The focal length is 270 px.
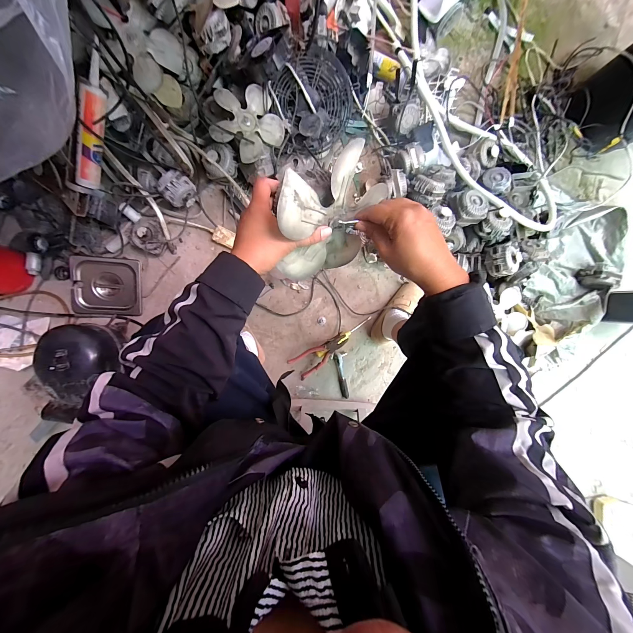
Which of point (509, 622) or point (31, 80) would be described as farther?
point (31, 80)

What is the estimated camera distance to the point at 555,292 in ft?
2.885

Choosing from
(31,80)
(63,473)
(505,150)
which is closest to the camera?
(63,473)

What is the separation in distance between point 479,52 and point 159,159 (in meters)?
1.037

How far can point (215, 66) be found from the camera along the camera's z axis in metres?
0.692

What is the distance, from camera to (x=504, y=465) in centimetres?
23.9

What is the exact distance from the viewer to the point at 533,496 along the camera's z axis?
0.215m

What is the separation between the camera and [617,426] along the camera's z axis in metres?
0.989

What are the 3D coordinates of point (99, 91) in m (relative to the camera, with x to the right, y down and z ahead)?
(-0.474, -0.490, 0.582)

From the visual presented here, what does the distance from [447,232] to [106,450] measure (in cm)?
80.5

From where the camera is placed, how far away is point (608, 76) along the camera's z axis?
829mm

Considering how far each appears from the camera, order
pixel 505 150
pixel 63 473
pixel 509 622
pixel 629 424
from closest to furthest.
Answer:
pixel 509 622
pixel 63 473
pixel 505 150
pixel 629 424

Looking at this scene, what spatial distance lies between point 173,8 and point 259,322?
712 millimetres

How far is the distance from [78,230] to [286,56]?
688mm

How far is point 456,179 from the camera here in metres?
0.793

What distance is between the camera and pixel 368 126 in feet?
2.632

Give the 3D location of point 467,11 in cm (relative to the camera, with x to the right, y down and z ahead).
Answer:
(47.7, -96.1, 84.0)

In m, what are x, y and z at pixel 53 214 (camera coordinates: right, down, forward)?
(-0.708, -0.276, 0.719)

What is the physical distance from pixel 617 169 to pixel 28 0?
1.485m

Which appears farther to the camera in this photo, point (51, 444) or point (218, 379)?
point (218, 379)

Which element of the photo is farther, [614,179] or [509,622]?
[614,179]

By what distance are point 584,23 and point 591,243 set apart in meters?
0.733

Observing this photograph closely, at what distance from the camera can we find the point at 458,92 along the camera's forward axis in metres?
0.832
